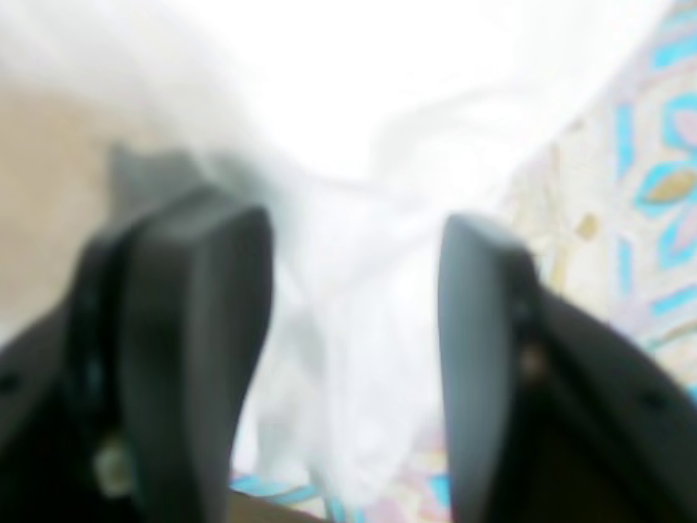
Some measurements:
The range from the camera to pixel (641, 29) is 8.8 inches.
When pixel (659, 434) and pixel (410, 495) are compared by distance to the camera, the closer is pixel (659, 434).
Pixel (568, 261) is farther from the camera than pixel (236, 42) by 2.1 inches.
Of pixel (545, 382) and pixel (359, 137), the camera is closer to pixel (545, 382).
